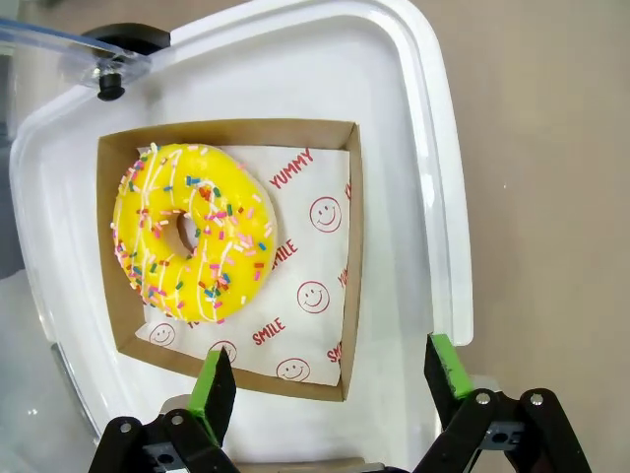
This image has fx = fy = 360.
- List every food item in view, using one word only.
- Donut
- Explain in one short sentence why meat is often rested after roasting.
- Resting lets the juices settle back through the meat so it stays moist when cut.
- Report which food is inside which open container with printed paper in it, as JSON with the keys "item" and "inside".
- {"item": "yellow donut", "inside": "cardboard box"}
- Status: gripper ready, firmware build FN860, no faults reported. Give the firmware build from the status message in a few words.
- Firmware build FN860
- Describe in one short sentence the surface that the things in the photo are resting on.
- They are resting on a smooth white plastic tray with a raised rim.
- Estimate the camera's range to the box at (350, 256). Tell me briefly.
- 6.8 inches.
